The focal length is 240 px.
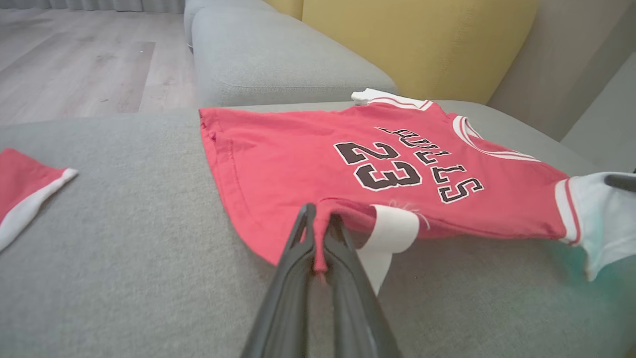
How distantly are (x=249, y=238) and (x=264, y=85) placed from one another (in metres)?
0.492

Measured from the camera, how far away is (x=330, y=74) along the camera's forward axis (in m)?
0.657

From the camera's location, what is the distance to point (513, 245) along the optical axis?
24.4cm

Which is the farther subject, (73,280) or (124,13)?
(124,13)

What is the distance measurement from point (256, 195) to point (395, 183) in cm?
14.8

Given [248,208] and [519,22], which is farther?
[519,22]

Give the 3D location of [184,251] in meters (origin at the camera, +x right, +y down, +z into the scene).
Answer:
(-0.101, 0.047, 0.182)

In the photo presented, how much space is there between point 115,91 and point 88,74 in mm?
294

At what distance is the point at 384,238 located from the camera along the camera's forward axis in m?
0.112

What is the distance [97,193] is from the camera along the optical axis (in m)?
0.209

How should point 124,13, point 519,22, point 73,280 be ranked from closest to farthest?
point 73,280 → point 519,22 → point 124,13

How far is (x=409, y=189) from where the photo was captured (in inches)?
10.34

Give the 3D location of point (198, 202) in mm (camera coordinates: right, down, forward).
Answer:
(-107, 11, 217)

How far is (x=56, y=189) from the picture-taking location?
204mm

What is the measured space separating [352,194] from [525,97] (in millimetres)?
850

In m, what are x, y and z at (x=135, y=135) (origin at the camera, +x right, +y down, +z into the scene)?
(-0.218, -0.064, 0.286)

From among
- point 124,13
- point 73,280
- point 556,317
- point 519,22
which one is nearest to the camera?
point 73,280

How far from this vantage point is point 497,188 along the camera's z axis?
0.289 meters

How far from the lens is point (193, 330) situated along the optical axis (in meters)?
0.148

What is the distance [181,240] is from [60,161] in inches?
6.94

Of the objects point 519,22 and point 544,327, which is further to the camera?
point 519,22

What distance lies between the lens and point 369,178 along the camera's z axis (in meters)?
0.265

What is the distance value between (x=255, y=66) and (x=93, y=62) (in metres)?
1.490
